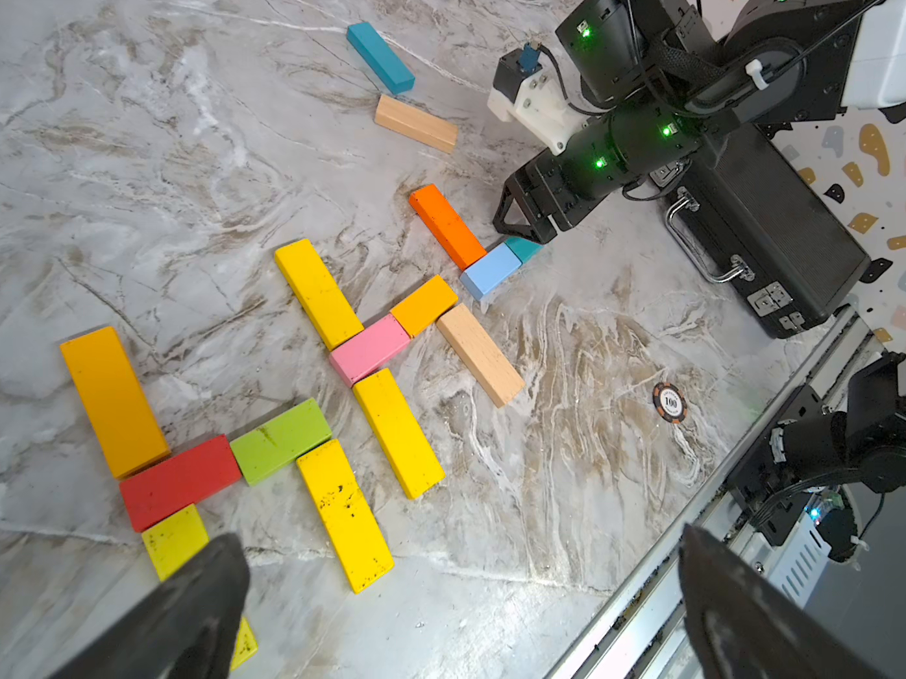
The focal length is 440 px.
Would you mind estimating how wide the red block seen at 178,482 is (centimetres)? -> 3.0 centimetres or so.
In this picture, how far from the camera is the red block seen at 178,482 (centimetres)? -> Maybe 26.8 centimetres.
